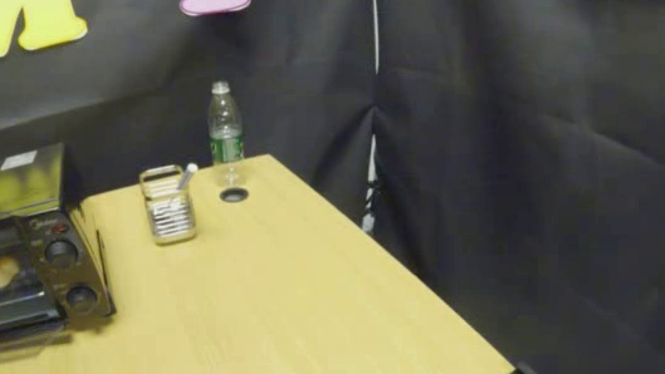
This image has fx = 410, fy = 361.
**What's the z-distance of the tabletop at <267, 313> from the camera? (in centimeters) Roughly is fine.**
The tabletop at <267, 313> sits about 47 centimeters away.

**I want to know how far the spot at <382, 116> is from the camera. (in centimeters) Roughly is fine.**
Its depth is about 120 centimeters.

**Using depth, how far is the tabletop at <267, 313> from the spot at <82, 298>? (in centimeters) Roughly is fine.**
Somewhere around 23 centimeters.

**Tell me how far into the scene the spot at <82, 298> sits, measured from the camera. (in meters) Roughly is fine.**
It's 0.39 meters away.

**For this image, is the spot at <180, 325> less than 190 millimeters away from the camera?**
no

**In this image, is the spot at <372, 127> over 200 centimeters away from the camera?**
no

